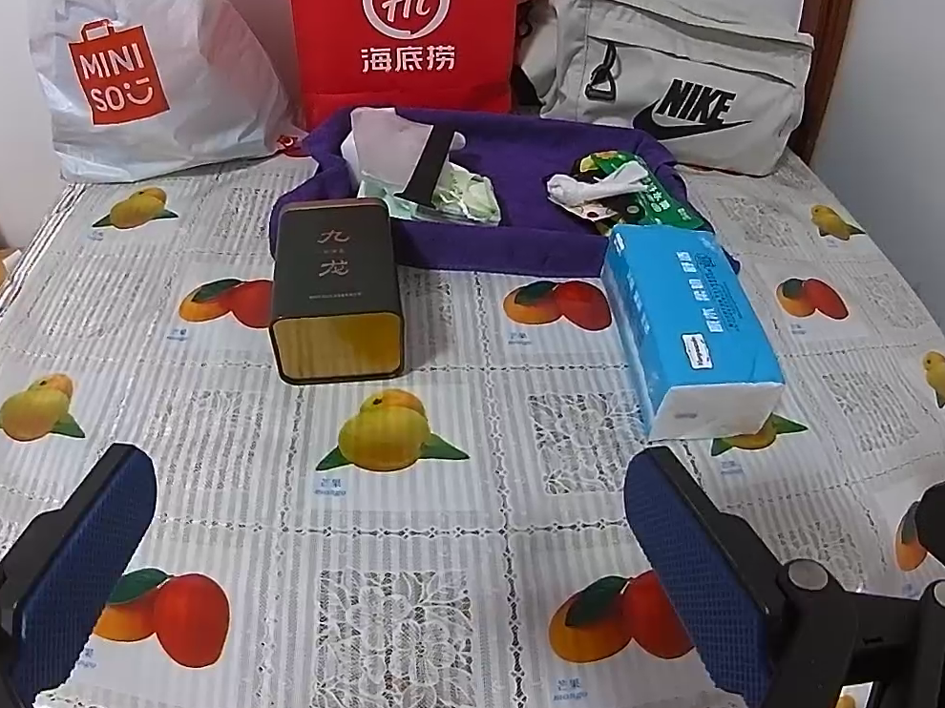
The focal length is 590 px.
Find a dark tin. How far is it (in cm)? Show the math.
Position in the image: (339, 292)
Edge pixels: (271, 297), (399, 286)
Size in pixels = √((399 − 271)² + (297 − 286)²) = 128 px
Physical size ≈ 7.9 cm
Depth = focal length × physical size / size in pixels = 590 × 7.9 / 128 = 36.4 cm
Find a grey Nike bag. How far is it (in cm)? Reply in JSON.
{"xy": [668, 82], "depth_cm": 54.2}
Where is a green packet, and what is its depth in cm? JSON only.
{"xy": [654, 197], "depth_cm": 47.7}
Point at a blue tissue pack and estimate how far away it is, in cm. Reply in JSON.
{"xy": [687, 335], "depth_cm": 32.8}
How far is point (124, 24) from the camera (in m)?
0.440
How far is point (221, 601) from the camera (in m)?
0.268
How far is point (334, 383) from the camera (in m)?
0.384
